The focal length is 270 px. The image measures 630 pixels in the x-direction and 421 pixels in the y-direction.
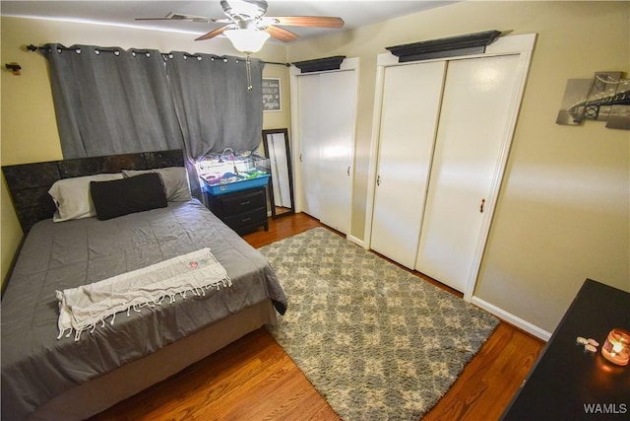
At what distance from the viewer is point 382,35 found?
2.41m

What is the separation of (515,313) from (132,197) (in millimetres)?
3392

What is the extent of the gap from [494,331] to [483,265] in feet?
1.61

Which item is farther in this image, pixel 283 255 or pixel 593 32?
pixel 283 255

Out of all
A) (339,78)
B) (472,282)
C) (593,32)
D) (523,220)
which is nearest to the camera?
(593,32)

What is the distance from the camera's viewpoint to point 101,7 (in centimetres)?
195

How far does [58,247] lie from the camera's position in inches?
77.8

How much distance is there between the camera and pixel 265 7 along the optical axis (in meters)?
1.36

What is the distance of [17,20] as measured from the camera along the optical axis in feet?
6.91

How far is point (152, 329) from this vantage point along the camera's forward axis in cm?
145

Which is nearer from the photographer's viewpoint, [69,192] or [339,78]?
[69,192]

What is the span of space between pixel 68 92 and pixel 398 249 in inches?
133

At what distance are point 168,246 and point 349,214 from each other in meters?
2.01

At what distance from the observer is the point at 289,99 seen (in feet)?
12.0

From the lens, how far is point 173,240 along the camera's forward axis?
2084 mm

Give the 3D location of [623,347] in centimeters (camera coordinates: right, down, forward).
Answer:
(113, 50, 99)

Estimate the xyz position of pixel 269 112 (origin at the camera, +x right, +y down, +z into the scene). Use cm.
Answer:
(-61, -129, 359)

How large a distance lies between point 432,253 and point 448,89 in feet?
4.72

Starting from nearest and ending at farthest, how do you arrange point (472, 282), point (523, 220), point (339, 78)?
1. point (523, 220)
2. point (472, 282)
3. point (339, 78)

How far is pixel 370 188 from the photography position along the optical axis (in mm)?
2941

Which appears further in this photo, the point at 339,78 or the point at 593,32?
the point at 339,78

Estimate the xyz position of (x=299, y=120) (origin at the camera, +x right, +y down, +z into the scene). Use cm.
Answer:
(-21, -121, 366)

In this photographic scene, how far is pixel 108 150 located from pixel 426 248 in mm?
3233
